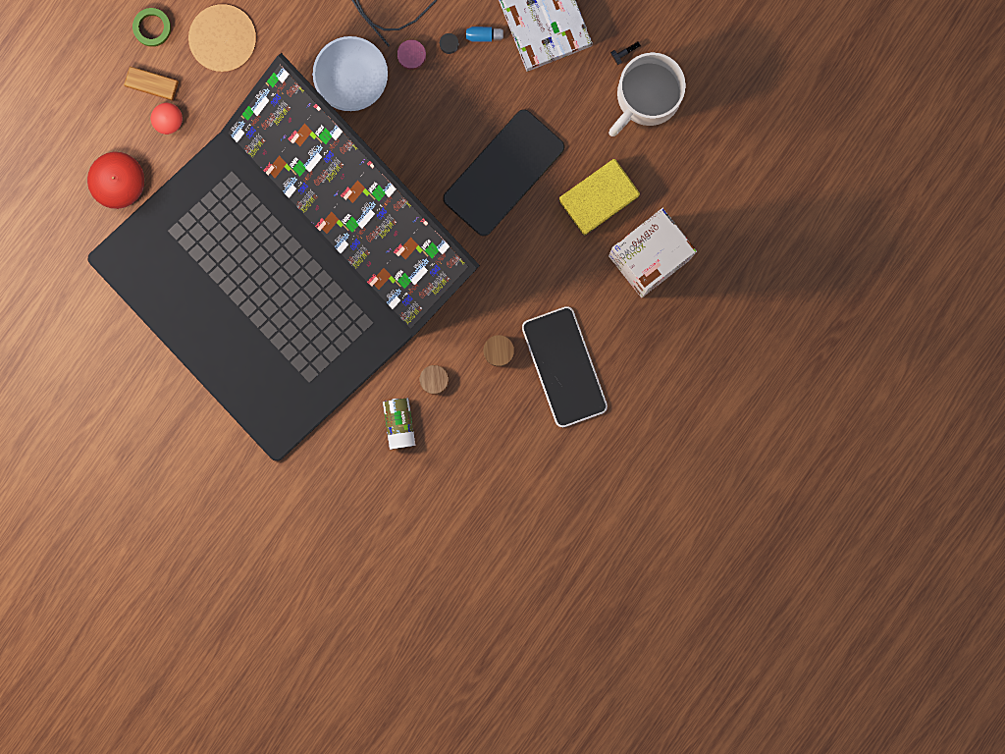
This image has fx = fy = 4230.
(1) What's the length of the vector from the cylinder at <411, 54> to the phone at <564, 366> in feet?
Solution: 1.4
(2) What's the camera's distance to point <67, 438> in feet?
Solution: 17.6
(3) Distance from point <645, 290> to the mug at <649, 90> in feet?
Solution: 1.0
(4) How far from the camera would you say the phone at <564, 366> is in feet?
Solution: 17.6
(5) what depth is the mug at <649, 90> at
Give it in feet.
Solution: 17.6
(6) Please report the distance between the lens and the cylinder at <411, 54>. Give it in feet.
Solution: 17.6
(7) How far back from the lens is point <10, 484> in feet?
Solution: 17.6
